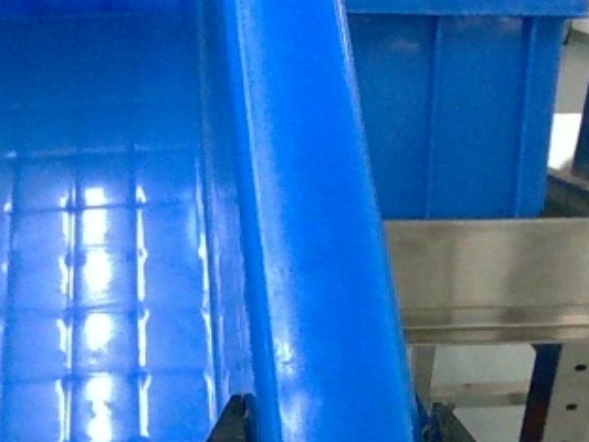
Q1. please estimate depth for the spot at pixel (527,274)
[a] 63.9 cm [b] 31.2 cm
A1. a

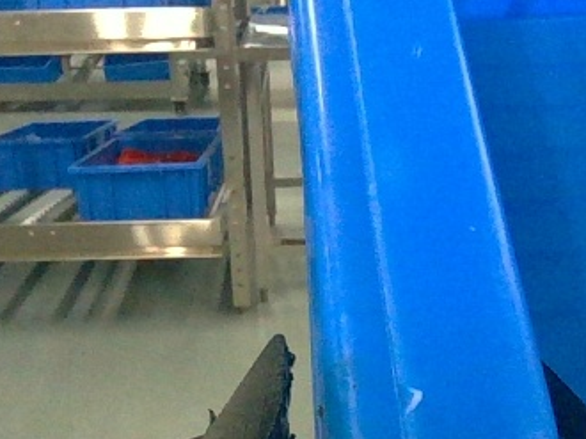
Q2. please estimate depth for the spot at pixel (258,438)
[a] 8.7 cm [b] 2.6 cm [c] 4.8 cm [d] 1.5 cm
A2. a

